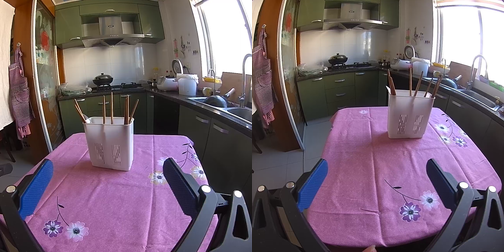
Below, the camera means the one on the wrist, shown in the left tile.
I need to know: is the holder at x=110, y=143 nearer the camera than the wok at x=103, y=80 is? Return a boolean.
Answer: True
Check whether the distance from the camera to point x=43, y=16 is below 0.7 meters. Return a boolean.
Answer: False
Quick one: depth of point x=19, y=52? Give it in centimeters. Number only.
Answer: 94.8
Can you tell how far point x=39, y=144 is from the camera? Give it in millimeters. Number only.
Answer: 1342
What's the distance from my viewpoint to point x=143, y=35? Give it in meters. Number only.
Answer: 1.696
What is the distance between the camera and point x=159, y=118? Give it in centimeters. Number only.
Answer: 159.8
